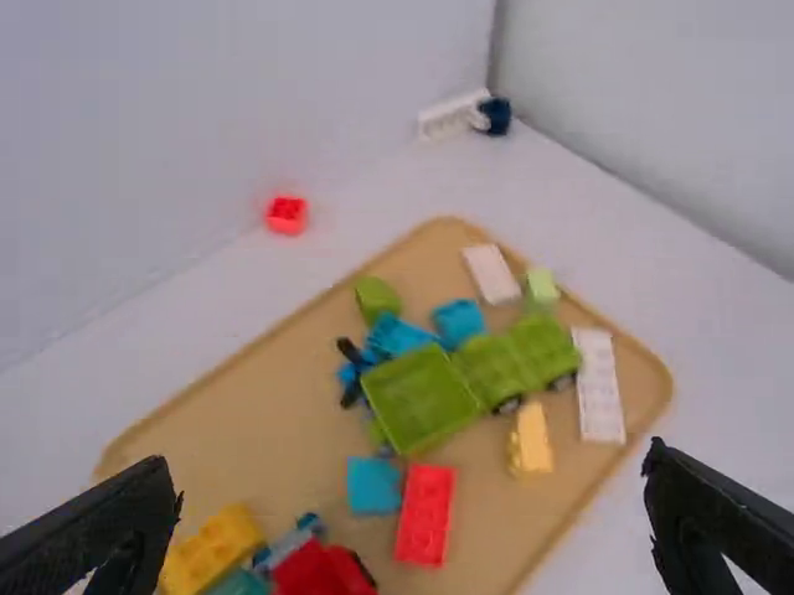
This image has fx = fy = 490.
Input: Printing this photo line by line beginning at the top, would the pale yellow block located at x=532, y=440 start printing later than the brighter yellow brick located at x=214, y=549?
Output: No.
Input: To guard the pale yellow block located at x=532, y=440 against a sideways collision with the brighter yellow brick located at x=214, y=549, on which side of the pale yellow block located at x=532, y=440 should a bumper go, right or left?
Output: Left.
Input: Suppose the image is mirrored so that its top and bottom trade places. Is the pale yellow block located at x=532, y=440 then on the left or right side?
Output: Right.
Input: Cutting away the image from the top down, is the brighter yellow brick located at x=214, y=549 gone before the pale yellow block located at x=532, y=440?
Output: No.
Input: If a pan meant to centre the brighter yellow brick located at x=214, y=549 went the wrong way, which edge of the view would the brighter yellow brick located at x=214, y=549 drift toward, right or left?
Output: Left.
